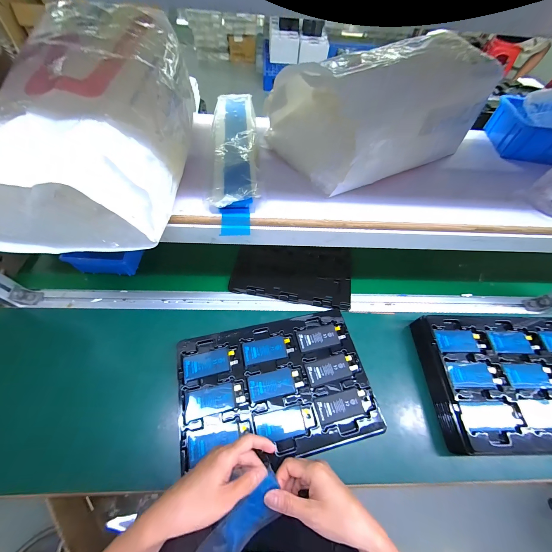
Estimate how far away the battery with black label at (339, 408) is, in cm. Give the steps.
Edge pixels: (317, 414), (361, 400)
True size ≈ 8.2 cm
Apparent size = √((361 - 317)² + (414 - 400)²) = 46 px
Focal length ≈ 250 px
Distance from the camera = focal length × true size / apparent size = 250 × 8.2 / 46 = 44.6 cm
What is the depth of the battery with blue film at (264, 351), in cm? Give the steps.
Edge pixels: (243, 355), (285, 346)
True size ≈ 8.5 cm
Apparent size = √((285 - 243)² + (355 - 346)²) = 43 px
Distance from the camera = focal length × true size / apparent size = 250 × 8.5 / 43 = 49.4 cm
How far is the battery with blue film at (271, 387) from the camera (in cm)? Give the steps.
Edge pixels: (248, 391), (294, 380)
True size ≈ 8.5 cm
Apparent size = √((294 - 248)² + (391 - 380)²) = 47 px
Distance from the camera = focal length × true size / apparent size = 250 × 8.5 / 47 = 45.2 cm
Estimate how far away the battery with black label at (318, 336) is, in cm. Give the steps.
Edge pixels: (298, 343), (337, 334)
True size ≈ 8.2 cm
Apparent size = √((337 - 298)² + (343 - 334)²) = 40 px
Distance from the camera = focal length × true size / apparent size = 250 × 8.2 / 40 = 51.2 cm
